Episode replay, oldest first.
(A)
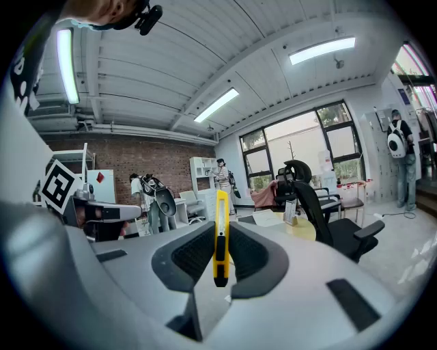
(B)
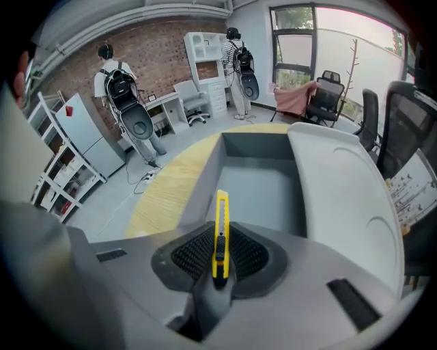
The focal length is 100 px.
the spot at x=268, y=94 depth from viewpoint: 213 cm
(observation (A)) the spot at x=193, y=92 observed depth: 185 cm
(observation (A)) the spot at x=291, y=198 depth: 205 cm
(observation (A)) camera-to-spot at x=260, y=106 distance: 257 cm
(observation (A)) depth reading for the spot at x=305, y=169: 53 cm
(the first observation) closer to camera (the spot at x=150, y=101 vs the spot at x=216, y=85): the spot at x=216, y=85
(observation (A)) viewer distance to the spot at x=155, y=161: 270 cm
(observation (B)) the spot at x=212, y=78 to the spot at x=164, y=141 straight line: 191 cm
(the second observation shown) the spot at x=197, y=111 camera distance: 238 cm
